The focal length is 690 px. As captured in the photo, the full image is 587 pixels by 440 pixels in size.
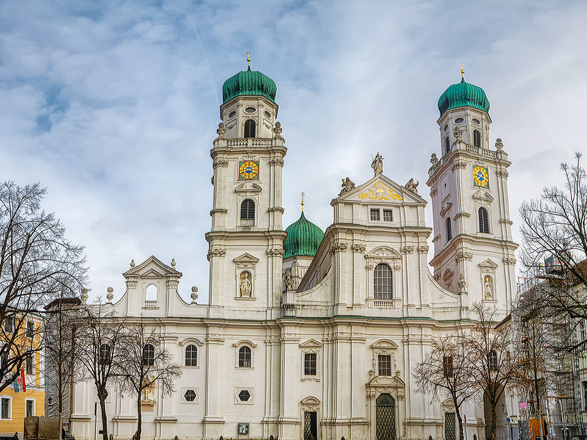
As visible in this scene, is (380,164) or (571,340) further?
(380,164)

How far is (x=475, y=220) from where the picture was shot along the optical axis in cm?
5797

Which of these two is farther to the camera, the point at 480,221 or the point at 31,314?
the point at 480,221

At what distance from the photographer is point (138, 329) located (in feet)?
170

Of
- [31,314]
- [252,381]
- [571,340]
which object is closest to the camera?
[31,314]

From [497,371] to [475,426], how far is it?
1715 centimetres

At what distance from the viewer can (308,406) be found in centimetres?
5275

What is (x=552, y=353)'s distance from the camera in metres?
40.2

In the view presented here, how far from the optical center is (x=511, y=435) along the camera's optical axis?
49903 millimetres

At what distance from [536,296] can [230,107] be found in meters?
34.8

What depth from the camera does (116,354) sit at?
141 ft

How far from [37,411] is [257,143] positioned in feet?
93.5

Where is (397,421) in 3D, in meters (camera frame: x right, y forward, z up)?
(7.94, 51.75, -15.32)

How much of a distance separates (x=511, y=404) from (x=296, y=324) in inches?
692

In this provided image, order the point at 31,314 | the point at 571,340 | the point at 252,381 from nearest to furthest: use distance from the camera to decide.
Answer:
1. the point at 31,314
2. the point at 571,340
3. the point at 252,381

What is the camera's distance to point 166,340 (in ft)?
177

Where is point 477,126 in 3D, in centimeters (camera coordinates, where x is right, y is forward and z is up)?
(1679, 6206, 855)

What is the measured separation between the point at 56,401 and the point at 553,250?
46456mm

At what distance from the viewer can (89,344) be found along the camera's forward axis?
40.2m

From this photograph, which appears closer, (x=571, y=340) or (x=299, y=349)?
(x=571, y=340)

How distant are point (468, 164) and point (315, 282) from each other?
62.0 ft

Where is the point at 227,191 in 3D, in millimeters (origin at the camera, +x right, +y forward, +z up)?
(-5561, 58348, 2414)

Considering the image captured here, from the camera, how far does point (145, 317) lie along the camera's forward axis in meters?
54.2
